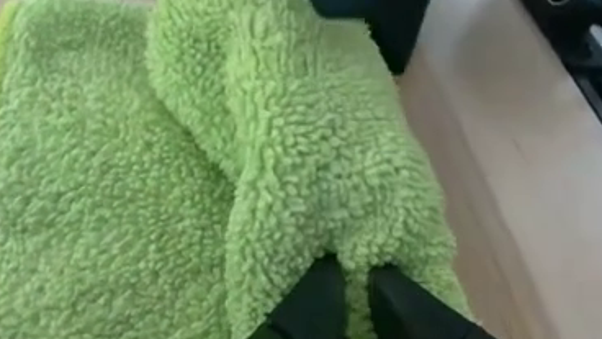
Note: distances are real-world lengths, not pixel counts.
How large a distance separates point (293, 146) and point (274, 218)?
0.60 inches

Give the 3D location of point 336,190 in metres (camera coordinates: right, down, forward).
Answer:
(0.007, 0.004, 0.098)

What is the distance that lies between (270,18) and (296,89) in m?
0.020

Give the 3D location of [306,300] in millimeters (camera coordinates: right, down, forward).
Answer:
(1, 21, 82)

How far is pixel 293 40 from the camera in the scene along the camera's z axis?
117 mm

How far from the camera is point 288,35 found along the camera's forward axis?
0.118 meters

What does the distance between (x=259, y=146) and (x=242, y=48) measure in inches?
1.04

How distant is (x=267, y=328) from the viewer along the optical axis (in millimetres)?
72

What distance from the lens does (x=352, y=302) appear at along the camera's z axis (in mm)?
93

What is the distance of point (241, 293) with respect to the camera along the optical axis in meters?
0.097

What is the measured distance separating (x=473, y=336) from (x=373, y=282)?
0.077 ft

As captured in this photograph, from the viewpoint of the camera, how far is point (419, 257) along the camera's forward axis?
0.095 meters

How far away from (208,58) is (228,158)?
25mm

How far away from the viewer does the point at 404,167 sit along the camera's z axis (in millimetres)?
101

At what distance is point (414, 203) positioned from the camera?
9.8cm

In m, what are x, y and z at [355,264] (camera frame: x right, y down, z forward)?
(0.010, 0.017, 0.095)

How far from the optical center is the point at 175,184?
0.130 metres
